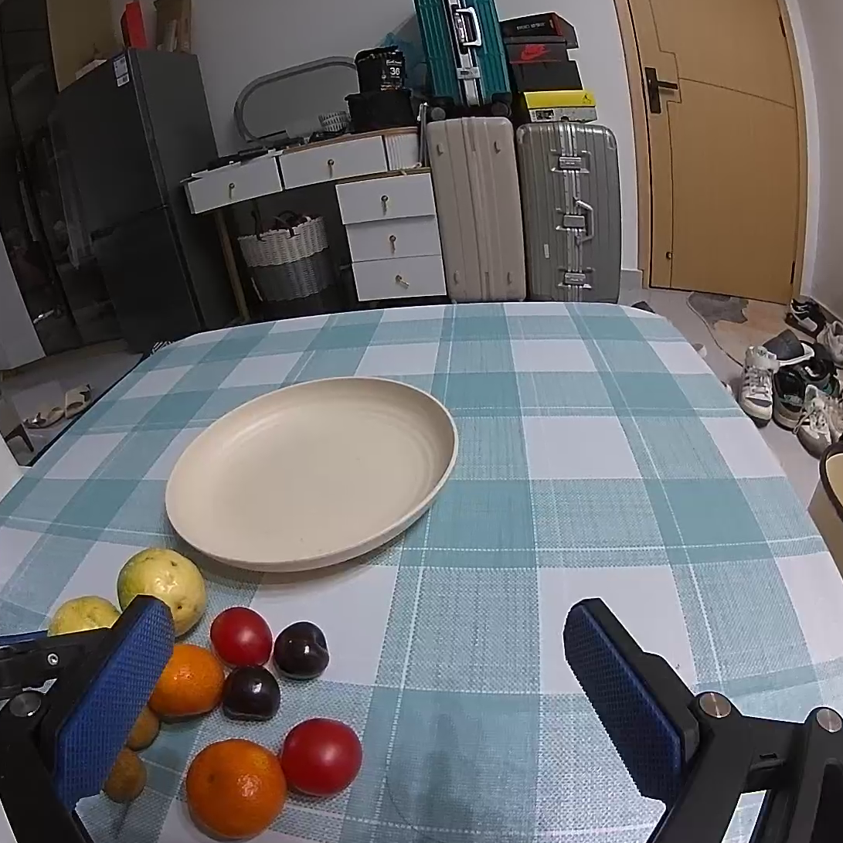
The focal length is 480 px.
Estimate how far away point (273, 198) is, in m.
1.93
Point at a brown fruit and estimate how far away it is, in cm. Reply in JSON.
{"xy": [125, 780], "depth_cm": 15.2}
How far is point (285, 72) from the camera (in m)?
1.49
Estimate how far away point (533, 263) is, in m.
1.49
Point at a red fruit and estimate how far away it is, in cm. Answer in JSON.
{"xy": [323, 752], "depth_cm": 15.2}
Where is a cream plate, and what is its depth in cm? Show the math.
Pixel: (314, 473)
Opposite edges: (171, 522), (455, 427)
Size in the image = √((455 - 171)² + (522 - 427)²) = 299 px
True size ≈ 19.1 cm
Distance from the camera = focal length × true size / size in the image = 480 × 19.1 / 299 = 30.7 cm
